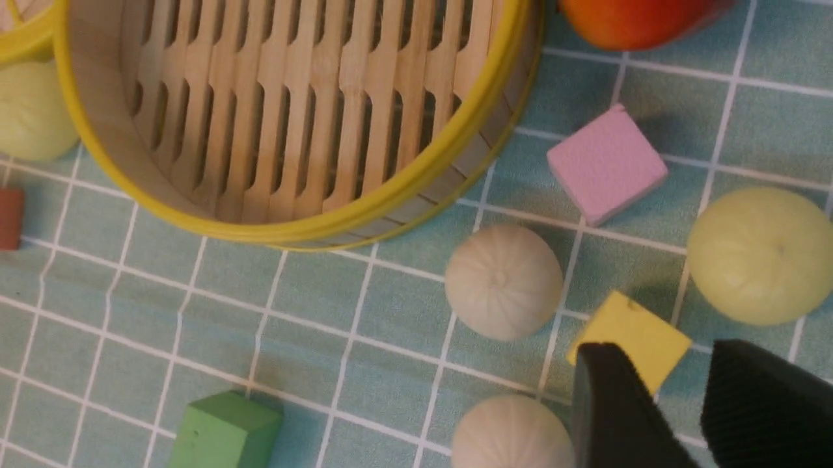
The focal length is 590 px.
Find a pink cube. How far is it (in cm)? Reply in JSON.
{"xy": [608, 168], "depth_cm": 24.1}
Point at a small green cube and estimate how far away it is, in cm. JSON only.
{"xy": [230, 428], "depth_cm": 27.7}
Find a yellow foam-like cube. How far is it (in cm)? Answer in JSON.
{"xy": [623, 325], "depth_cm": 23.5}
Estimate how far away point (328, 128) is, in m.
0.281
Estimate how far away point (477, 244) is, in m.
0.254
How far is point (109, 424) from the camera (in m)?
0.334
